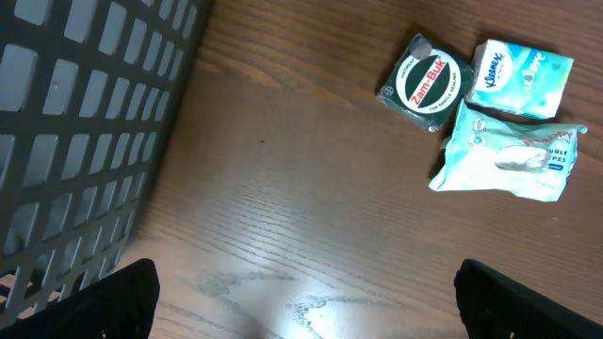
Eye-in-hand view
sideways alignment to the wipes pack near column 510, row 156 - 0.176 metres right
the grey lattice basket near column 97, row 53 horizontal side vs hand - left
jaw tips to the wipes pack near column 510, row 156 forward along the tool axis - 0.167 metres
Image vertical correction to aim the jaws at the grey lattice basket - up
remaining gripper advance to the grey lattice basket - 0.094 metres
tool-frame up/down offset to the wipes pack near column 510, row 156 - 0.031 metres down
